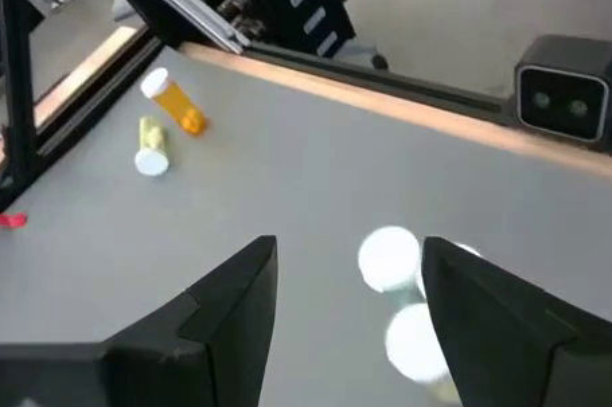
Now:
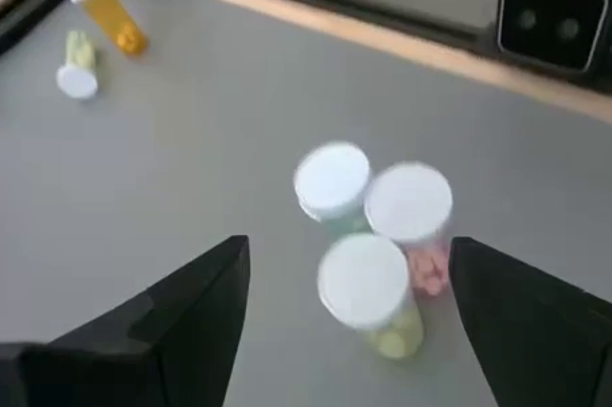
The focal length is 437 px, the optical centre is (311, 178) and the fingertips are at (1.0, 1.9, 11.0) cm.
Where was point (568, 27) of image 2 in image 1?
[577, 106]
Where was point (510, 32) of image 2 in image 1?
[528, 110]
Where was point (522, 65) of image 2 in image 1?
[544, 134]
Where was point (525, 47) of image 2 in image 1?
[543, 121]
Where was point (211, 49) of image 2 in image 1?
[266, 127]
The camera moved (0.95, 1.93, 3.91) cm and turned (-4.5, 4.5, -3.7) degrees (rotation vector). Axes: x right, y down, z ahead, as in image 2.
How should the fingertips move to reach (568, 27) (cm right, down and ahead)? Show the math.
Same point in image 1: (577, 106)
Lens distortion: small
With the camera's turn undone = (577, 106) rotated by (4.5, -4.5, 3.7) degrees = (540, 90)
Parallax in y = 90 - 27 = 63 px
Pixels from centre = 90 - 178 = -88 px
Depth = (focal length · move down - pixels from centre · move ahead) / parallax = (437 · 1.93 - (-88) · 3.91) / 63 = (843.41 - (-344.08)) / 63 = 1187.49 / 63 = 18.8 cm
Right of the camera = (x - centre x) · depth / focal length = (568 - 311) · 18.8 / 437 = 11.1 cm
Down from the camera = (y - centre y) · depth / focal length = (27 - 178) · 18.8 / 437 = -6.5 cm
From the fingertips = (right, down, depth) - fingertips = (11.1, -6.5, 18.8) - (1.0, 1.9, 11.0) = (10.1, -8.4, 7.8) cm
Would closing now pinch that exact spot? no
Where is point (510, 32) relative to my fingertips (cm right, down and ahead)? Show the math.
Same point in image 1: (528, 110)
Lens distortion: small
With the camera's turn undone = (528, 110) rotated by (4.5, -4.5, 3.7) degrees = (494, 90)
Parallax in y = 90 - 32 = 58 px
Pixels from centre = 90 - 178 = -88 px
Depth = (focal length · move down - pixels from centre · move ahead) / parallax = (437 · 1.93 - (-88) · 3.91) / 58 = (843.41 - (-344.08)) / 58 = 1187.49 / 58 = 20.5 cm
Right of the camera = (x - centre x) · depth / focal length = (510 - 311) · 20.5 / 437 = 9.3 cm
Down from the camera = (y - centre y) · depth / focal length = (32 - 178) · 20.5 / 437 = -6.8 cm
From the fingertips = (right, down, depth) - fingertips = (9.3, -6.8, 20.5) - (1.0, 1.9, 11.0) = (8.3, -8.7, 9.5) cm
Would closing now pinch that exact spot? no
